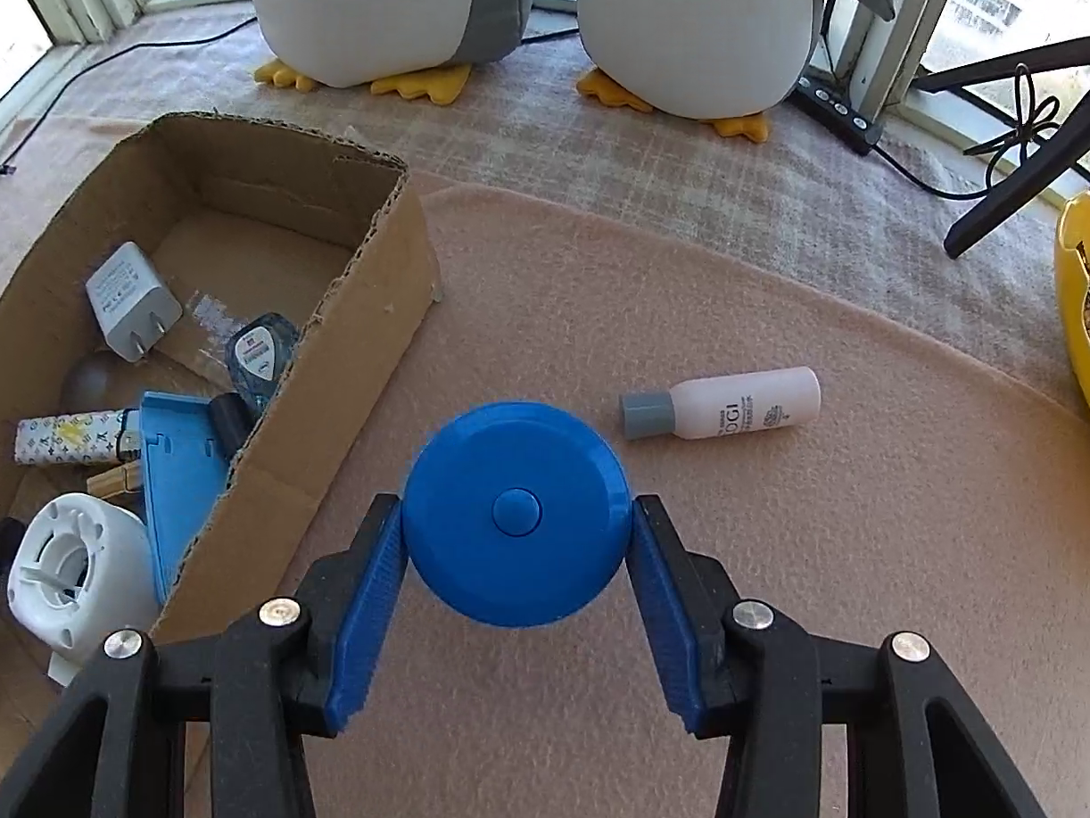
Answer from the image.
the white bottle at column 727, row 407 measured width	2.0cm
spatial distance the round blue disc at column 513, row 460 to the white bottle at column 727, row 407	9.3cm
farther object (the white bottle at column 727, row 407 | the round blue disc at column 513, row 460)	the white bottle
